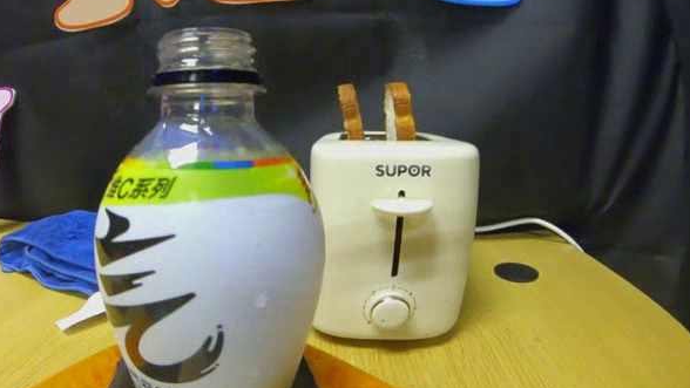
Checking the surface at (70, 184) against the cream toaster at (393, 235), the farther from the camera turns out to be the surface at (70, 184).
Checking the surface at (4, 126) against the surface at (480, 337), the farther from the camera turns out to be the surface at (4, 126).
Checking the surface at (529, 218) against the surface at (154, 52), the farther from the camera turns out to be the surface at (529, 218).
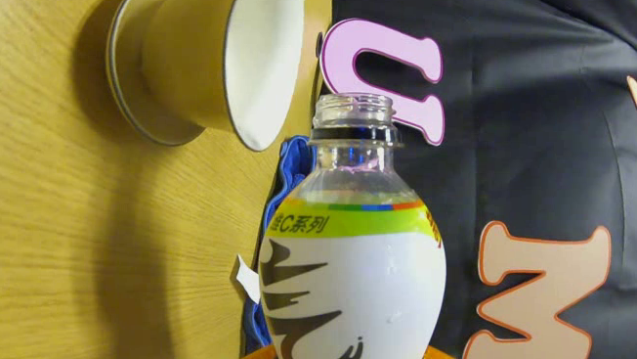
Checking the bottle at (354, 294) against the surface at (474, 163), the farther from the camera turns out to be the surface at (474, 163).
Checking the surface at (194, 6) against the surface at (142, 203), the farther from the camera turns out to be the surface at (142, 203).
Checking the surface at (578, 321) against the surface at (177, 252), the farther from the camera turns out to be the surface at (578, 321).
